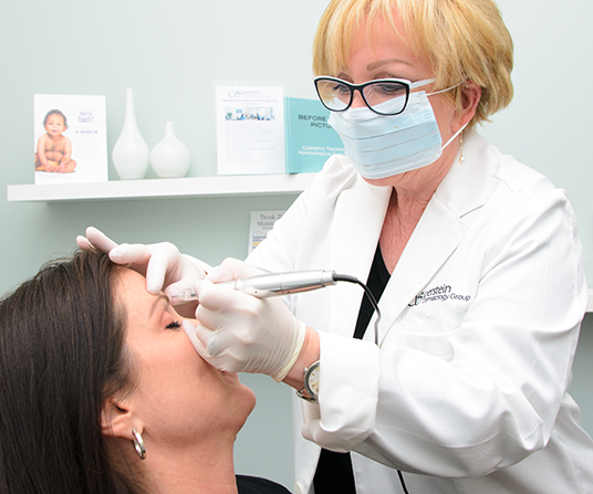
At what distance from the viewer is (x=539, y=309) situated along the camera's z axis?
96 cm

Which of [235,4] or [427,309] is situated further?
[235,4]

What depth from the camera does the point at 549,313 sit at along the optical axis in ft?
3.16

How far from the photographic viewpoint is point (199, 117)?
2218mm

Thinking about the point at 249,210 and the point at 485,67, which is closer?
the point at 485,67

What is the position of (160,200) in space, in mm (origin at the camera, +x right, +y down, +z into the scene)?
(-574, -196, 2237)

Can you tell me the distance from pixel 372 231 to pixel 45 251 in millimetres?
1533

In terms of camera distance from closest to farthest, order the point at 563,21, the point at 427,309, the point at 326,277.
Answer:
the point at 326,277 < the point at 427,309 < the point at 563,21

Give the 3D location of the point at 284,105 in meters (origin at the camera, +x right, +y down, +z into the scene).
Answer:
(-0.05, -0.55, 2.06)

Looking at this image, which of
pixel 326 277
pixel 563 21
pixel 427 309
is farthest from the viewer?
pixel 563 21

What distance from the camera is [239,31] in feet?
7.24

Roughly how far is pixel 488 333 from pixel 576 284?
0.24 metres

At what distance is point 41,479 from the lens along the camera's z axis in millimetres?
842

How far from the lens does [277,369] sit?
0.88 m

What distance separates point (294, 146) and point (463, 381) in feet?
4.39

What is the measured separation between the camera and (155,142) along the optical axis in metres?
2.21

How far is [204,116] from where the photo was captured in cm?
222

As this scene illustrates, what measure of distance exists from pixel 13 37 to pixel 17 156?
0.48 meters

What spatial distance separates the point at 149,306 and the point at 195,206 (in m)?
1.30

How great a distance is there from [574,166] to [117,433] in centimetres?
205

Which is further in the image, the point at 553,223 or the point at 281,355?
the point at 553,223

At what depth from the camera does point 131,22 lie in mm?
2176

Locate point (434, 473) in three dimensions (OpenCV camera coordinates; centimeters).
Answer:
(23, 38, 89)
